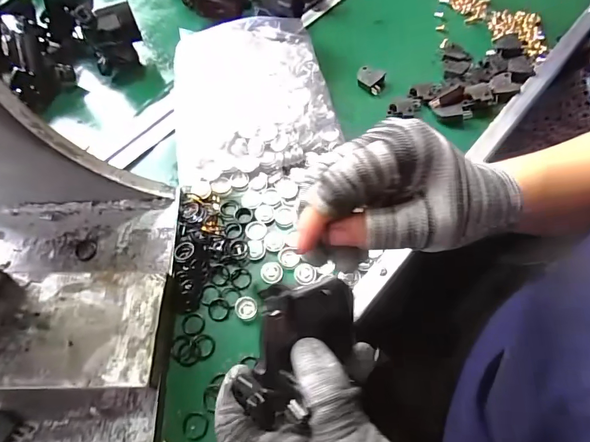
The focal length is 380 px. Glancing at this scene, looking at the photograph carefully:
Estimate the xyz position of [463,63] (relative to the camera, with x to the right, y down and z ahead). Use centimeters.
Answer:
(18.5, -17.3, 42.2)

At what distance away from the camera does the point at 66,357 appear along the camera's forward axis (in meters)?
0.26

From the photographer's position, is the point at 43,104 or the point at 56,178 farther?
the point at 43,104

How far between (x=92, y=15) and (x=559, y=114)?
1.815ft

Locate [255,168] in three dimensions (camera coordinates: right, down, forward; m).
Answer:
(-0.038, -0.050, 0.367)

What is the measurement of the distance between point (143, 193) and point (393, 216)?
233 mm

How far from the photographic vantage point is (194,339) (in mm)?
304

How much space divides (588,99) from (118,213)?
523 mm

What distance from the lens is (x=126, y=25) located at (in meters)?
0.41

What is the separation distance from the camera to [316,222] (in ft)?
0.62

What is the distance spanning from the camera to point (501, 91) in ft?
1.30

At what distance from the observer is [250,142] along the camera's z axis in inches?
14.78

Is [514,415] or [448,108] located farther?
[448,108]

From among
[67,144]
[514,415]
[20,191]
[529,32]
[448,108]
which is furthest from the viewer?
[529,32]

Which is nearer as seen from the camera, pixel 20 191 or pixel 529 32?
pixel 20 191

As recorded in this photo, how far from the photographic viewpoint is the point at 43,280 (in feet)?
0.95

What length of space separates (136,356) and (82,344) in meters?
0.04

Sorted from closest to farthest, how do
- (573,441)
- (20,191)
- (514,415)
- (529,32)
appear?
(573,441) < (514,415) < (20,191) < (529,32)

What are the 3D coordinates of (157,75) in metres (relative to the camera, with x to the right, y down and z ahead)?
(-0.160, -0.170, 0.449)

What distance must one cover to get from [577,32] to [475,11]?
0.372 feet

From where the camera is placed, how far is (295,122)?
14.99 inches

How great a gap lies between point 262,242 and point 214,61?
0.22 m

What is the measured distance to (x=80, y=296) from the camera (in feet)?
0.93
